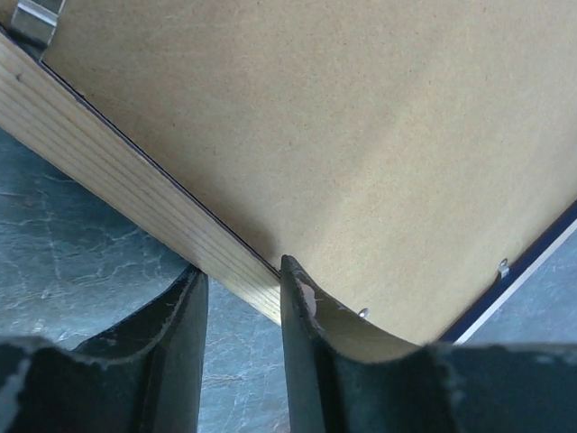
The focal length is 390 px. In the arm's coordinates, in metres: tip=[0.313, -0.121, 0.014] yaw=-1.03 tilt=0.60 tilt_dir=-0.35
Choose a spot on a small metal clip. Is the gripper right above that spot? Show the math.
Small metal clip: pixel (38, 23)
Spot straight below the gripper: (242, 266)
Offset right in the picture ≈ -0.051 m
Offset up in the picture ≈ 0.084 m
Picture right, in the arm's axes = (cos(yaw), sin(yaw)) = (cos(-1.03), sin(-1.03)) = (0.515, -0.857)
Picture up, in the arm's axes = (-sin(yaw), cos(yaw)) = (0.857, 0.515)
Move = offset right · picture right + offset up · picture up = -0.051 · (0.515, -0.857) + 0.084 · (0.857, 0.515) = (0.046, 0.087) m
Goal = tip + move = (0.313, -0.121) + (0.046, 0.087) = (0.359, -0.034) m
Length of the move = √(0.046² + 0.087²) = 0.098 m
Lined up (within 0.02 m)? 0.098 ≥ 0.02, so no
